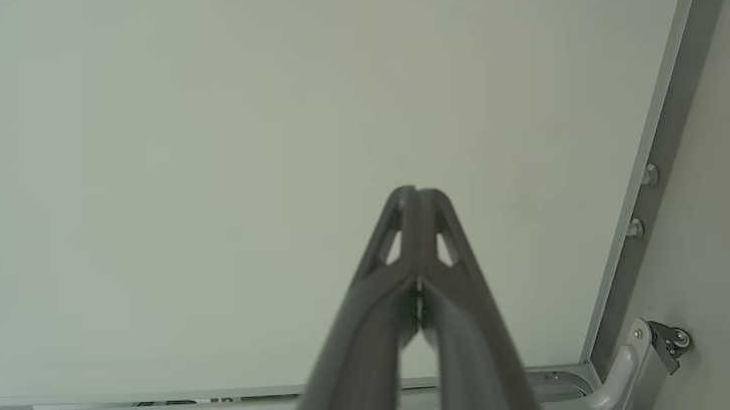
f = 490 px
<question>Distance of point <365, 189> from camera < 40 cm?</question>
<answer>nope</answer>
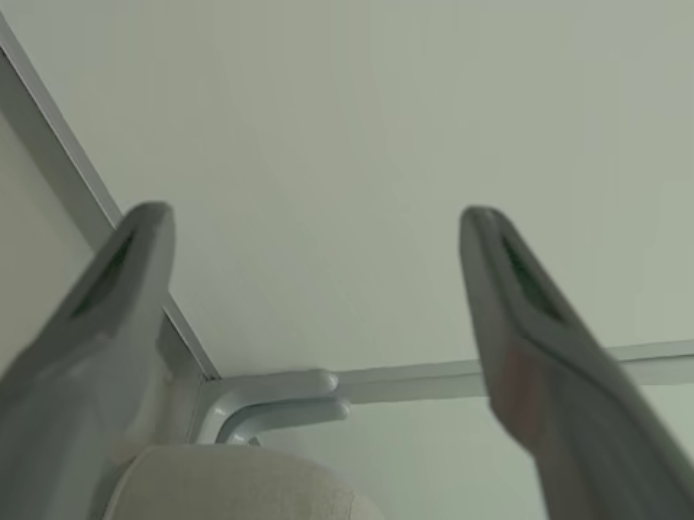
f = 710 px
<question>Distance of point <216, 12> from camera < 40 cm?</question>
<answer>nope</answer>
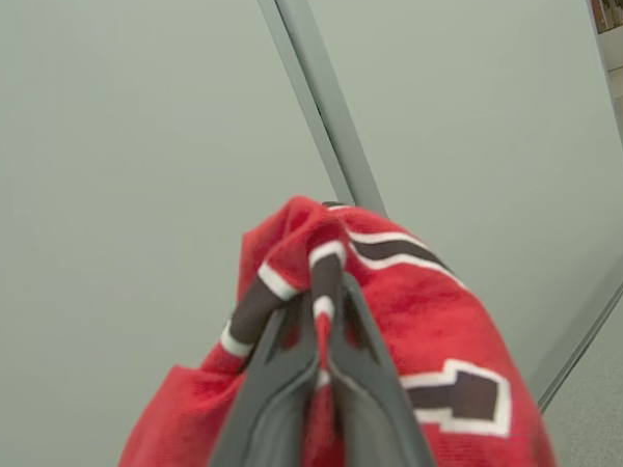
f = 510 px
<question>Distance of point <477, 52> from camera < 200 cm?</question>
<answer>yep</answer>
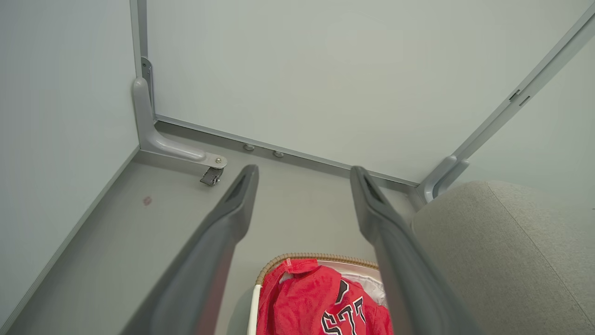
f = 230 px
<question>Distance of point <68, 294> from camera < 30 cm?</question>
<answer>nope</answer>
